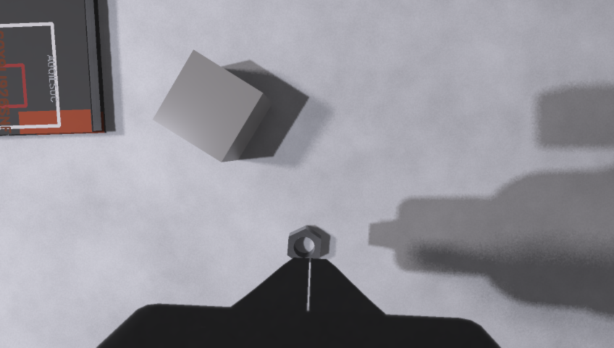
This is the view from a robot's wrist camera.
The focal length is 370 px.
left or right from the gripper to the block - left
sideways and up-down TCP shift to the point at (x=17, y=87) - 16.7 cm left, 8.6 cm up
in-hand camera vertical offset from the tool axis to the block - 7.1 cm up
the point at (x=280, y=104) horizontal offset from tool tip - 1.8 cm left
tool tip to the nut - 5.9 cm
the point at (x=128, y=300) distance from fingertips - 14.0 cm
